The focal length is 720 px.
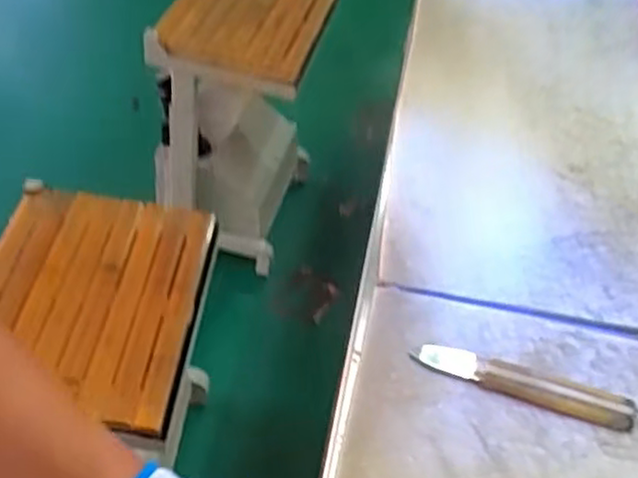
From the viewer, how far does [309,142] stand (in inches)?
81.62

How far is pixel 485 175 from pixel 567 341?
0.227 meters

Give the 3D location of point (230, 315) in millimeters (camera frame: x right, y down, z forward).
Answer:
(-195, 170, 1558)

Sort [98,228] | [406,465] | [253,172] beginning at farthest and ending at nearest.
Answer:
[253,172]
[98,228]
[406,465]

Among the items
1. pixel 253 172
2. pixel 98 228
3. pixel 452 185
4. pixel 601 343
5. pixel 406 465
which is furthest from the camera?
pixel 253 172

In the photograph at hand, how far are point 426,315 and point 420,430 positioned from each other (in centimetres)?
11.4

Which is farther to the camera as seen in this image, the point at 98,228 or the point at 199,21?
the point at 199,21

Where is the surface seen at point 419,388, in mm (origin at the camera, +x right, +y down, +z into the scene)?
(76, 115, 552)

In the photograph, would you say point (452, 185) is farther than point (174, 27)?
No

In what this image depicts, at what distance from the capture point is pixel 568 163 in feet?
2.612

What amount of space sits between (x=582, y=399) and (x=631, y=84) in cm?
52.0

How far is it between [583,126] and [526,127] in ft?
0.191

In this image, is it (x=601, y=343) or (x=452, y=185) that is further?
(x=452, y=185)

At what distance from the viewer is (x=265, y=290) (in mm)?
1625

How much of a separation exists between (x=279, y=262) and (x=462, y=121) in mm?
866

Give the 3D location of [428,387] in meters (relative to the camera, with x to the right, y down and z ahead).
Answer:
(0.084, 0.115, 0.554)

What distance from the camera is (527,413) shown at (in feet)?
1.799

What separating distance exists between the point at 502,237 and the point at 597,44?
431mm

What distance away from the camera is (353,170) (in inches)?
80.62

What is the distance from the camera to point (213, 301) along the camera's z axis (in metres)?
1.566

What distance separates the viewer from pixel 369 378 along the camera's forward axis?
557 mm

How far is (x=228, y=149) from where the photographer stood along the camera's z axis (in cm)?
158.4

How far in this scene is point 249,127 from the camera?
5.602 feet
